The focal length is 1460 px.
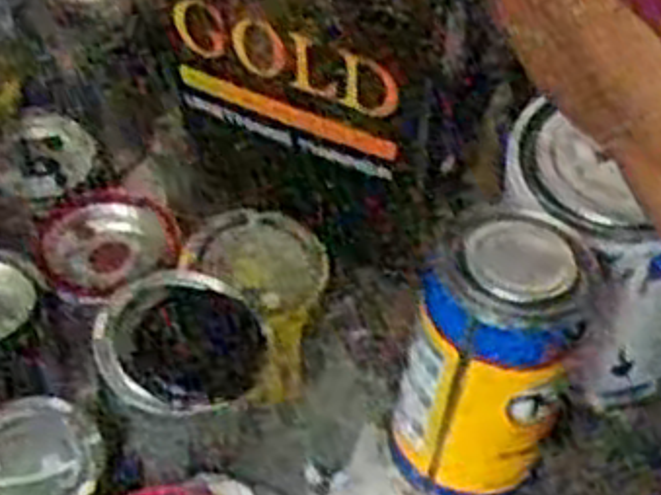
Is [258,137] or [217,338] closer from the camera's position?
[217,338]

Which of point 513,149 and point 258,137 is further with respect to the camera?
point 258,137

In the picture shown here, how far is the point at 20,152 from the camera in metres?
0.789

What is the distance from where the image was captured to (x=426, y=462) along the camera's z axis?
69.6 cm

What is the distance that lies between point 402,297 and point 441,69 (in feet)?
0.476

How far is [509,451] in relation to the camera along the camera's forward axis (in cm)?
68.9

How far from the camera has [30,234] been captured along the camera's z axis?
74.9 cm

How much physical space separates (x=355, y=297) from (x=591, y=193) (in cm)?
16.7

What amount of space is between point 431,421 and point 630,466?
0.137 metres

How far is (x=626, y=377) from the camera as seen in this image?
0.747 m

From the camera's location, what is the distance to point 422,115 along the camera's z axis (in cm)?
71.3

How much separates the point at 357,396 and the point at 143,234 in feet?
0.492

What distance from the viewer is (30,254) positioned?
0.754m

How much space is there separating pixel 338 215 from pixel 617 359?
0.160 m

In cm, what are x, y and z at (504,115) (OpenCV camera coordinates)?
(8.2, -6.3, 70.2)

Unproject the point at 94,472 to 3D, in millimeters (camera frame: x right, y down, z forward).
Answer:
(-104, 100, 648)

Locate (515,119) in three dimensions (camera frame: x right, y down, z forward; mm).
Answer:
(87, -61, 696)

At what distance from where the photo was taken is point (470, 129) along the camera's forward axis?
71.1 cm

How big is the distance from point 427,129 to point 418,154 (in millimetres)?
18

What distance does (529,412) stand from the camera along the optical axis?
26.05 inches
